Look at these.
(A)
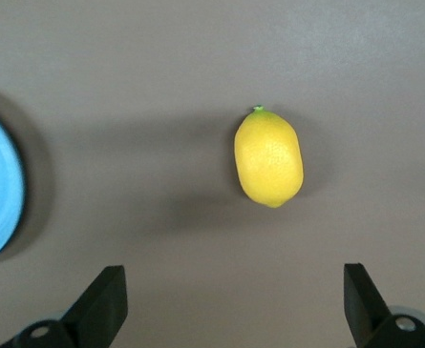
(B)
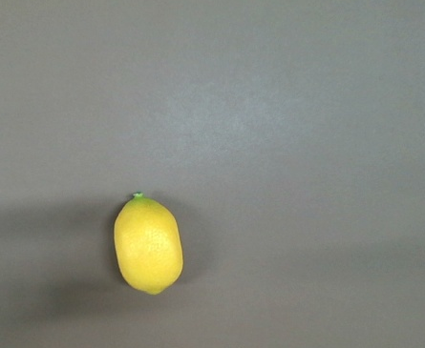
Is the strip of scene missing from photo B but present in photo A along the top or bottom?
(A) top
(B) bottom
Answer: B
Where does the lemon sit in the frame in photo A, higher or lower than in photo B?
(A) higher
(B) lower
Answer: A
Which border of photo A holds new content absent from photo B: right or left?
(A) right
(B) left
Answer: B
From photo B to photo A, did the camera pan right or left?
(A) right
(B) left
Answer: B
